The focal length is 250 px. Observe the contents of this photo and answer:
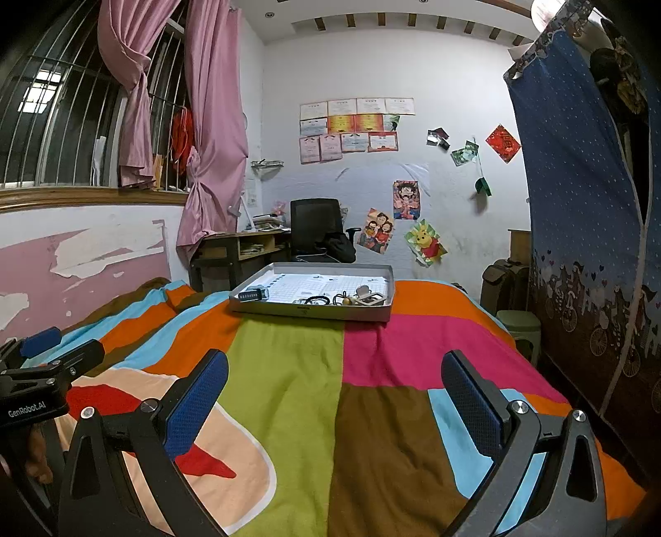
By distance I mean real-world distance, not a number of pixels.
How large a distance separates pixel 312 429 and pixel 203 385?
0.277m

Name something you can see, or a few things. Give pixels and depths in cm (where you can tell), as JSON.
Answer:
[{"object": "shallow grey tray", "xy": [314, 311], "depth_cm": 47.9}, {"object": "green stool", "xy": [519, 326], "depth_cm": 90.1}, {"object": "blue fabric wardrobe", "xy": [587, 207]}, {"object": "small blue-grey box", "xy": [253, 294], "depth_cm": 49.3}]

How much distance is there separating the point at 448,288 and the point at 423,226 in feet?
5.883

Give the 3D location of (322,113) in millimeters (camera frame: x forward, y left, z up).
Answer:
(2193, 93, 1671)

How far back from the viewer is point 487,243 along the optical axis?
213.7 cm

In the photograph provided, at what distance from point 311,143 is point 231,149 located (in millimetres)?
904

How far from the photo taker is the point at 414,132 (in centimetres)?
207.2

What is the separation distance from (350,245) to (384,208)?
618mm

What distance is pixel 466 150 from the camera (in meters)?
2.004

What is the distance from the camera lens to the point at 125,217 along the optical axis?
2.962 feet

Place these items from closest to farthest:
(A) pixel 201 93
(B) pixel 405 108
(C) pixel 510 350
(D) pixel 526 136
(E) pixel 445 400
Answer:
(E) pixel 445 400, (C) pixel 510 350, (D) pixel 526 136, (A) pixel 201 93, (B) pixel 405 108

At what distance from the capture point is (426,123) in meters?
2.030

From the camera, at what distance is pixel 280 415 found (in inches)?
12.77

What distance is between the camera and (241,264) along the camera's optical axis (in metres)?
1.423

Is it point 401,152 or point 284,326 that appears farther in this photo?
point 401,152

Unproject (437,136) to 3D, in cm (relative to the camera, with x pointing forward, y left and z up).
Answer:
(203.6, -102.3, 137.1)

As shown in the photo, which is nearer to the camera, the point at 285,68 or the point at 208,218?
the point at 208,218

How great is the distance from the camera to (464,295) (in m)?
0.589
